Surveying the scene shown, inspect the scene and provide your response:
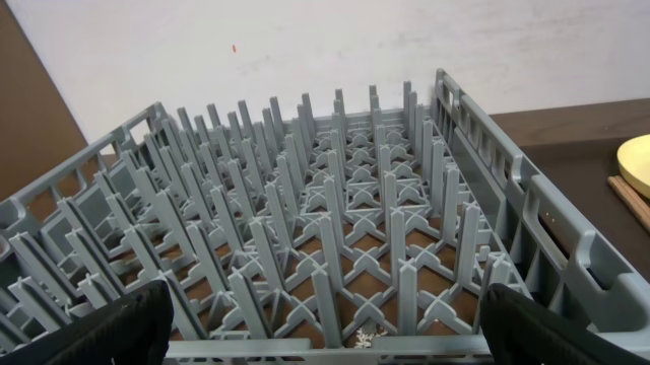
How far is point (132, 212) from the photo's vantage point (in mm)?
444

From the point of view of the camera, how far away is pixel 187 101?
1.969 feet

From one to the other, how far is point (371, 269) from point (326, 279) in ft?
0.360

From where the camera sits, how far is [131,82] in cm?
58.8

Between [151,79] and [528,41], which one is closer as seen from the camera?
[528,41]

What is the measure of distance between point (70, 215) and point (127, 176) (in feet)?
0.424

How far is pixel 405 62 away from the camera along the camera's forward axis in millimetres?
546

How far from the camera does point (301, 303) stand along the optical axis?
10.79 inches

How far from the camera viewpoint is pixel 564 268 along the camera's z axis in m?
0.206

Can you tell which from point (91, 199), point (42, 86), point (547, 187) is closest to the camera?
point (547, 187)

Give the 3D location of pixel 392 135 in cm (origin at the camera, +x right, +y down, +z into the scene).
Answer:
(10.4, -7.7, 52.8)

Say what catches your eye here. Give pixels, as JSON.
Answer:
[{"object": "rack", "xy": [335, 233]}]

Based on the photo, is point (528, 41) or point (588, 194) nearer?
point (588, 194)

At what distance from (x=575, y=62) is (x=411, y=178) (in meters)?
0.373

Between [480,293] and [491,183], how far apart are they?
106mm

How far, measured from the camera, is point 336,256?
0.268m

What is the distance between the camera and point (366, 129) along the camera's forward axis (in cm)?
56.8

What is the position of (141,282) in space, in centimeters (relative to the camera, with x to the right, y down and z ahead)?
(-18.6, 9.9, 32.7)
